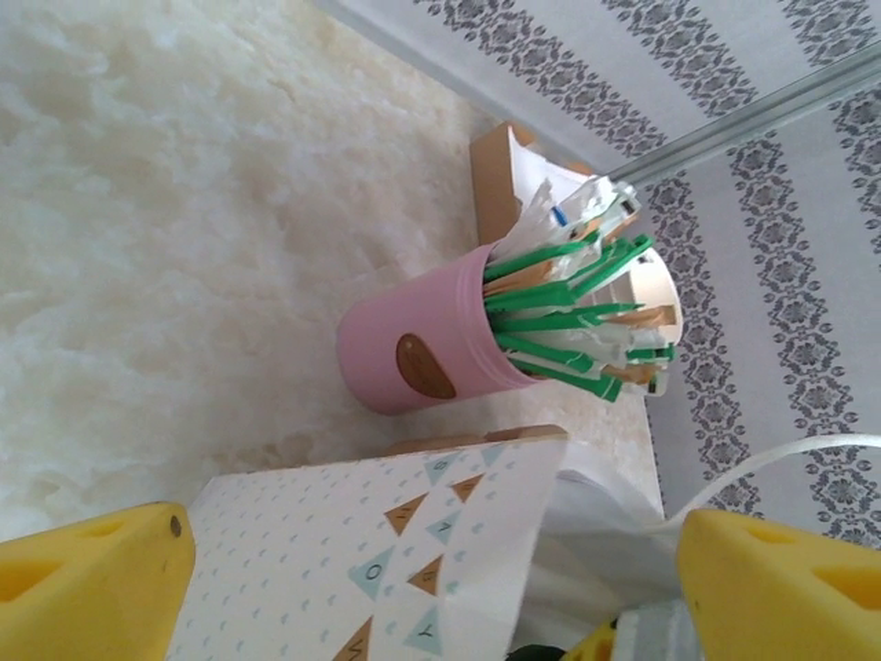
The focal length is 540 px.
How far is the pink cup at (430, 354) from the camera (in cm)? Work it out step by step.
True size ≈ 9.0 cm
Edges: (407, 284), (447, 401)
Size in the image = √((447 - 407)² + (401 - 284)²) = 124 px
Depth = focal length · true size / size in the image = 540 · 9.0 / 124 = 39.2 cm
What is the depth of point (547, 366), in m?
0.32
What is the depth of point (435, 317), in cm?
36.2
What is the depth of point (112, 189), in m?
0.35
